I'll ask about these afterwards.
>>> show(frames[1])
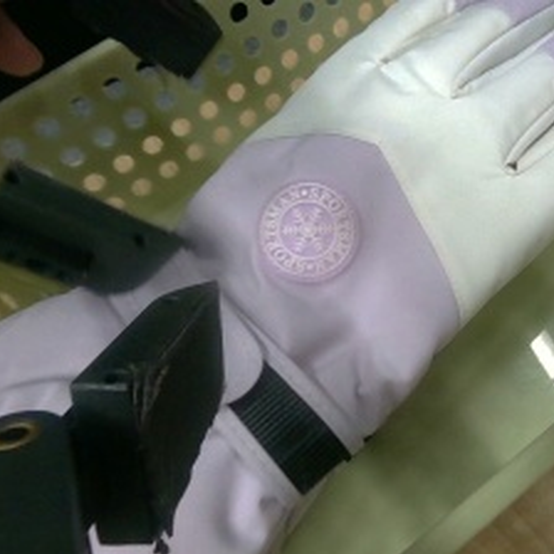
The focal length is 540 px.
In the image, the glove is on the right.
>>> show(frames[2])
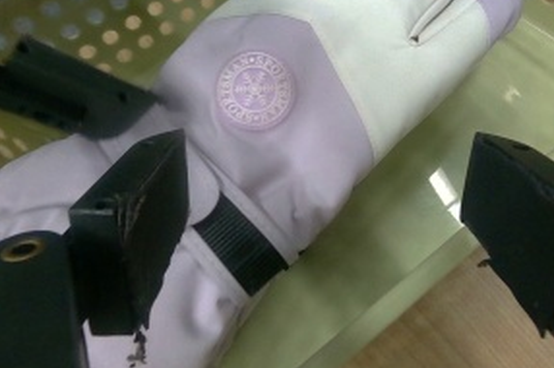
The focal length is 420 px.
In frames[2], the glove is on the right.
